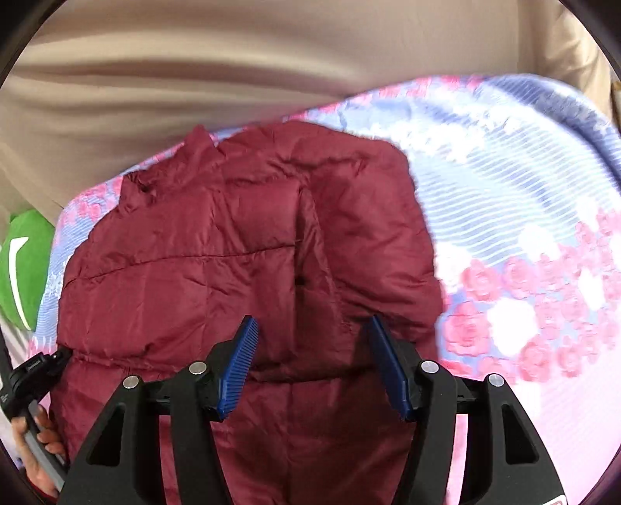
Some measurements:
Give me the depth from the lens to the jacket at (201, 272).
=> 15.5 centimeters or so.
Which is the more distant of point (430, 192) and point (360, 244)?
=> Point (430, 192) is more distant.
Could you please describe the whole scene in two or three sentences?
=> A maroon padded jacket lies folded on a pink and blue floral cloth, with beige fabric behind it. Two black gripper jaws with blue tips reach in from the bottom, and a hand holding another black device is visible at the lower left.
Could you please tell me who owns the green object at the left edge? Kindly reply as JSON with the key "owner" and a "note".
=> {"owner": null, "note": "The photo does not show who owns it, so I cannot tell."}
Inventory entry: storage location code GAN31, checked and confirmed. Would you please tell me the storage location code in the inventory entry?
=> GAN31
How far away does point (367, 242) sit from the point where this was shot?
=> Estimated at 13.1 centimeters.
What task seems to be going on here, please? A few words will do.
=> Folding a jacket
